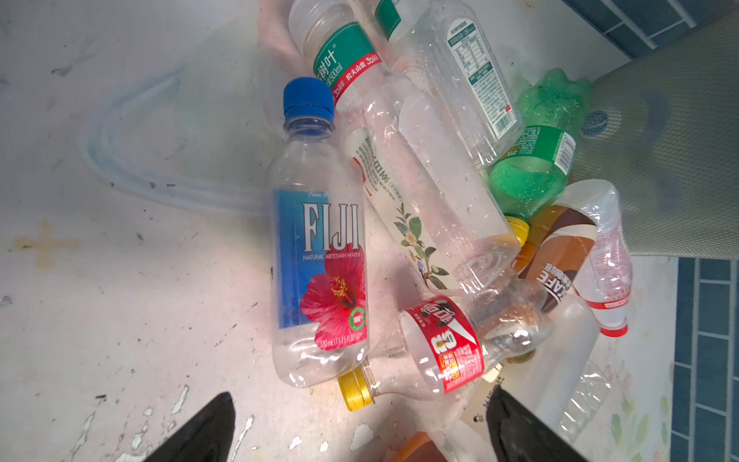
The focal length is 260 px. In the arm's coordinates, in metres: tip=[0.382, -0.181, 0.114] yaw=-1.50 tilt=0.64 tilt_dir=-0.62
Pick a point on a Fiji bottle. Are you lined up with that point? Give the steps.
Fiji bottle: pixel (320, 247)
Going straight down, the gripper lands at: (316, 355)
Gap right in the picture ≈ 0.002 m
Gap up in the picture ≈ 0.054 m
Picture right, in the arm's axes = (cos(yaw), sin(yaw)) = (cos(-1.50), sin(-1.50)) = (0.071, -0.997)
Picture up, in the arm's axes = (-sin(yaw), cos(yaw)) = (0.997, 0.071)
Move = gap right × picture right + gap up × picture up = 0.002 × (0.071, -0.997) + 0.054 × (0.997, 0.071) = (0.054, 0.002) m
New position = tip + move = (0.382, -0.181) + (0.054, 0.002) = (0.436, -0.179) m
Length of the move = √(0.054² + 0.002²) = 0.054 m
Lined up (within 0.02 m)? 0.054 ≥ 0.02, so no
